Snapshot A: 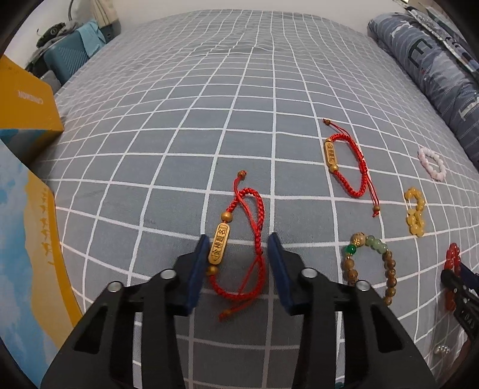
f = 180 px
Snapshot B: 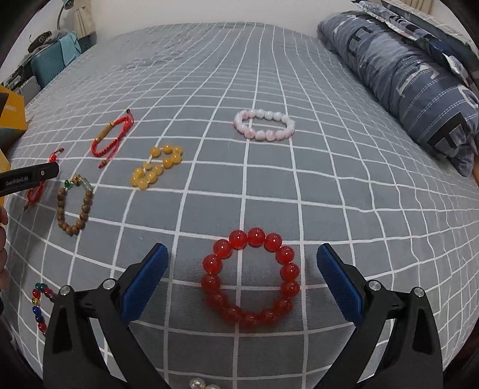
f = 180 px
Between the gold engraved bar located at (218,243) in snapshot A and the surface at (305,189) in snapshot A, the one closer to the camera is the gold engraved bar located at (218,243) in snapshot A.
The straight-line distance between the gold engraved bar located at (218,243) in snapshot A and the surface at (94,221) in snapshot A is 117 millimeters.
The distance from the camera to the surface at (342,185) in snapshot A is 142 millimeters.
